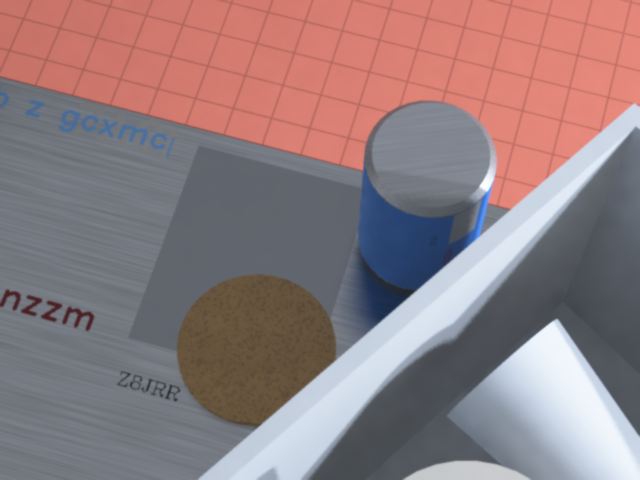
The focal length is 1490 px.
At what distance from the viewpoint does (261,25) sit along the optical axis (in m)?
2.08

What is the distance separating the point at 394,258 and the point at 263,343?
9.4 cm

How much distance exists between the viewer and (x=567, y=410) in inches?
27.29

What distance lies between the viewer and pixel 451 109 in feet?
2.75

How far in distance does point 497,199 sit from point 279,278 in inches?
43.08

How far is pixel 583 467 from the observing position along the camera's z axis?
0.69 metres

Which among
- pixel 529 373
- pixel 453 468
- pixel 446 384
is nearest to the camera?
pixel 453 468

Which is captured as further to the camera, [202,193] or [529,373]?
[202,193]

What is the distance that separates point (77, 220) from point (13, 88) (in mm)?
107

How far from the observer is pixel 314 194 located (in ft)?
3.08

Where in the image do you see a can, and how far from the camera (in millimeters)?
(423, 190), 817 millimeters

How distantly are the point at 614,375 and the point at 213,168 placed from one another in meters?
0.28

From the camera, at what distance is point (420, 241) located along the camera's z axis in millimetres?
844

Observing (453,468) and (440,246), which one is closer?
(453,468)

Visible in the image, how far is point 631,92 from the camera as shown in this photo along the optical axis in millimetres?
2042

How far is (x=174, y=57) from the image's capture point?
205.6 centimetres

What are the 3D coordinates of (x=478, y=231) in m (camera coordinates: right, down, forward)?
(0.093, -0.005, 0.875)

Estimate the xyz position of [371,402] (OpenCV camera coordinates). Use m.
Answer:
(0.025, 0.079, 0.725)
